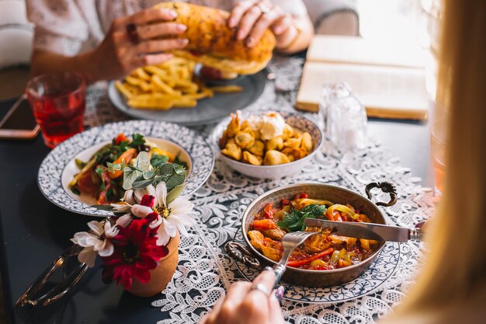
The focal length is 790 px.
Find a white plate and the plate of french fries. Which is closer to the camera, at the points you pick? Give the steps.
White plate: pixel (104, 134), depth ≈ 130.6 cm
Plate of french fries: pixel (181, 93), depth ≈ 146.2 cm
Depths: 130.6 < 146.2
Answer: white plate
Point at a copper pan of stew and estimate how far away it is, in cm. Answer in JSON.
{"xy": [320, 247], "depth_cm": 101.9}
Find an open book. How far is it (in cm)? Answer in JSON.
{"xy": [367, 75], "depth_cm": 149.3}
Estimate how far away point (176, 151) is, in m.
1.261
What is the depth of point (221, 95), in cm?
147.2
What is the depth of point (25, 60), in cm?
197.8
